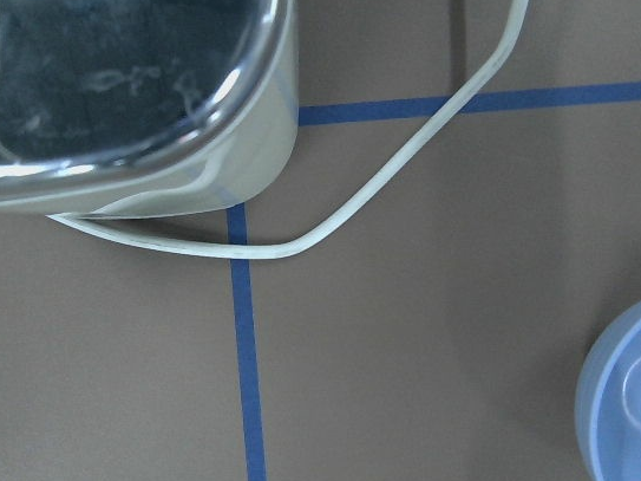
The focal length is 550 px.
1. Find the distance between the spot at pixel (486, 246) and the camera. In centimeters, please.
Maybe 29.8 centimeters.
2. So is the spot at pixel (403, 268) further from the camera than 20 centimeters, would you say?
Yes
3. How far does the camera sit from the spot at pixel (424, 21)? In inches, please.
11.5 inches from the camera.
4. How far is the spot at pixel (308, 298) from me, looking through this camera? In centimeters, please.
29.6 centimeters or so.
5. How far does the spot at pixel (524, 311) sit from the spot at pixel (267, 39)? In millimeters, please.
Roughly 236 millimeters in a straight line.
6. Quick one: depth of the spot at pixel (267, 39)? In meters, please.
0.114 meters or so.
